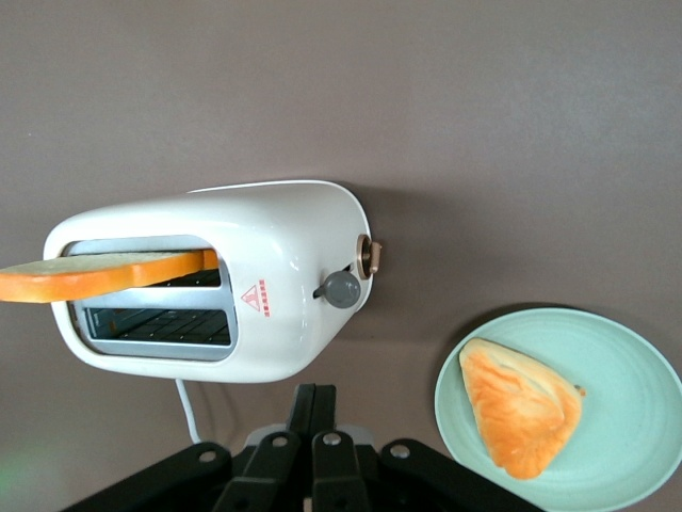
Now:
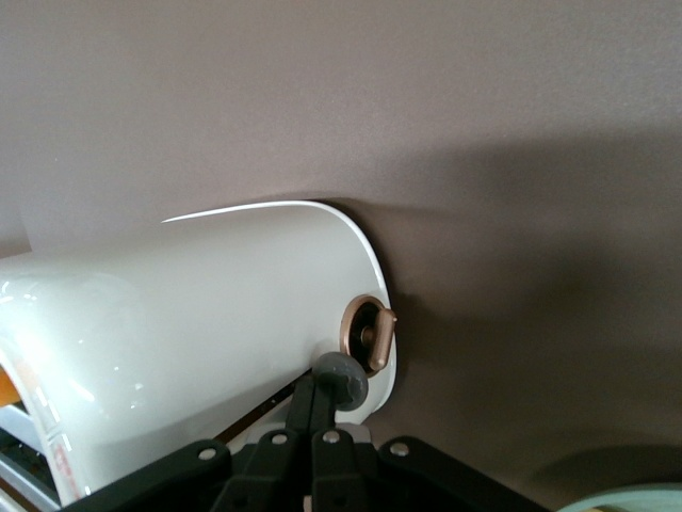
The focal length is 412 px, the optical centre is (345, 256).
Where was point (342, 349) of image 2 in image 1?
[357, 262]
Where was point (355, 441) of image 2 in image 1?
on the gripper
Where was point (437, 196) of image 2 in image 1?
[400, 183]
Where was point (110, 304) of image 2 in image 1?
[286, 214]
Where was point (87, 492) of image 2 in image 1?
[284, 304]
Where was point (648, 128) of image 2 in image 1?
[500, 157]
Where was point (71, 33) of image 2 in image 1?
[85, 29]
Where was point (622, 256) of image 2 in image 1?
[489, 214]
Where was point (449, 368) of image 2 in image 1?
[400, 282]
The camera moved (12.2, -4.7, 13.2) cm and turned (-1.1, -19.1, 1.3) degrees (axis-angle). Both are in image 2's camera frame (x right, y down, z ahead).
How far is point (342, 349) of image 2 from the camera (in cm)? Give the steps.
Same point in image 1: (357, 262)
Lens distortion: small
Corrected for the turn = (357, 262) rotated by (1.1, 19.1, -1.3) degrees = (501, 252)
Disparity in x = 501 − 342 = 159 px
Pixels from centre = 501 − 345 = 156 px
Depth = (focal length × move right − pixels from centre × move ahead) / disparity = (412 × 12.2 − 156 × 13.2) / 159 = (5026.4 − 2059.2) / 159 = 2967.2 / 159 = 18.7 cm
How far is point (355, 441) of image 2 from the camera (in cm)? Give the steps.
Same point in image 1: it moves with the camera, so can't triangulate
Estimated depth ≈ 11.1 cm
